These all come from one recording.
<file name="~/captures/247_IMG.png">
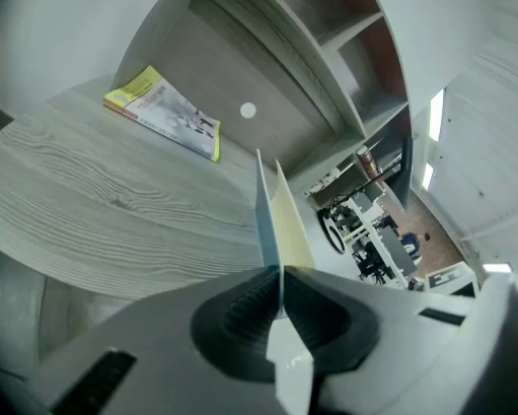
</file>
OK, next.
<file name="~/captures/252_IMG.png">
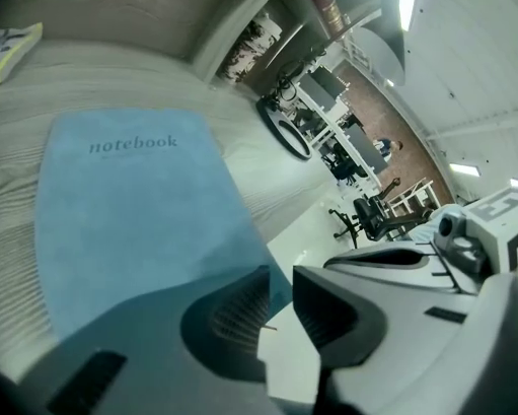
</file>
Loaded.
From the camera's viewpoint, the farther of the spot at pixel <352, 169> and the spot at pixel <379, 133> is the spot at pixel <379, 133>.
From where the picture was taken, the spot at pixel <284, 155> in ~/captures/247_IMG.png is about 567mm away.
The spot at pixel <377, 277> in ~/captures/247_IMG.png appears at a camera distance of 2656mm.
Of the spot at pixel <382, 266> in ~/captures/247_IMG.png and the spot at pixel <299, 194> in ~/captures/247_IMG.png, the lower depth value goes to the spot at pixel <299, 194> in ~/captures/247_IMG.png.
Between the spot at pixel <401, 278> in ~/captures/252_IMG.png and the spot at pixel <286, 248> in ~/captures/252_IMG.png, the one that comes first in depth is the spot at pixel <401, 278> in ~/captures/252_IMG.png.
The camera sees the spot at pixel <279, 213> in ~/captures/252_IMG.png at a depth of 194mm.
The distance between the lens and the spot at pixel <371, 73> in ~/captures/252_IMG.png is 2693mm.
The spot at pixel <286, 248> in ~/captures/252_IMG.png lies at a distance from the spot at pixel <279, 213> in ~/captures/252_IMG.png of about 1193mm.
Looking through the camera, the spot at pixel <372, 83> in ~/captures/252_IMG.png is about 2800mm away.
